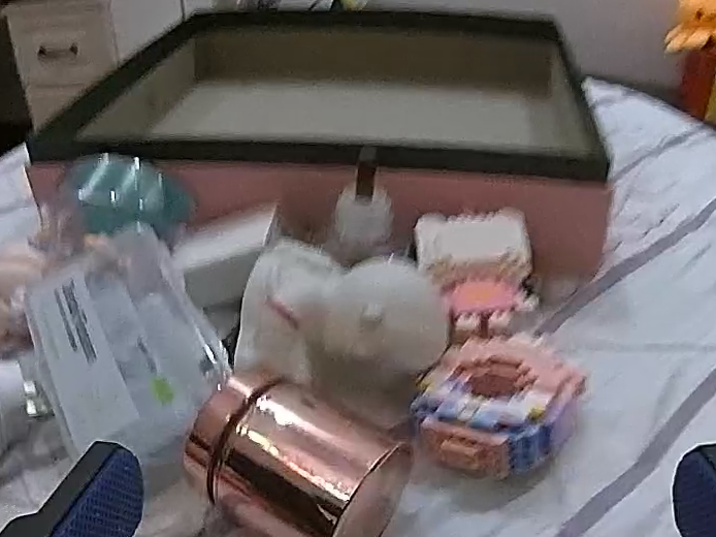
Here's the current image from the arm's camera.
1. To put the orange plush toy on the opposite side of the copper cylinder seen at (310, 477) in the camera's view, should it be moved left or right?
left
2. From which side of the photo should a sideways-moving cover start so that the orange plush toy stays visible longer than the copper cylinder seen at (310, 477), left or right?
left
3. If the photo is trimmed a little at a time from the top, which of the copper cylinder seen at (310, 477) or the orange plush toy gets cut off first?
the orange plush toy
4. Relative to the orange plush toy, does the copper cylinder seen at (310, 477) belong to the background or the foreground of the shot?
the foreground
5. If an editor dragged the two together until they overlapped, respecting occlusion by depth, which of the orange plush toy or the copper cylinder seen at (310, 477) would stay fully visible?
the copper cylinder
